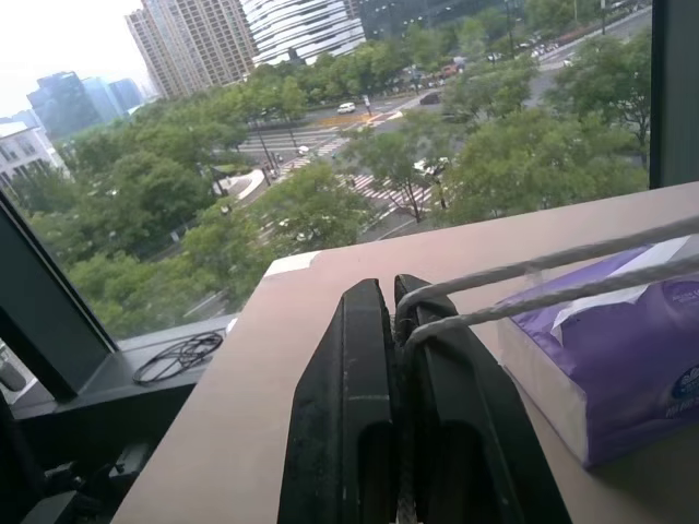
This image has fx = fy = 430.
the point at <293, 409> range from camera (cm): 6
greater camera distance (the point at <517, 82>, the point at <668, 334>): point at <517, 82>
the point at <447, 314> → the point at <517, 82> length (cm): 103
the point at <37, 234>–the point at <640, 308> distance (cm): 129
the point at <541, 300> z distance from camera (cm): 7
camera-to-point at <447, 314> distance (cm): 8
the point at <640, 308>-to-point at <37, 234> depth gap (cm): 86
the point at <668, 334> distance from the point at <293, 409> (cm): 24
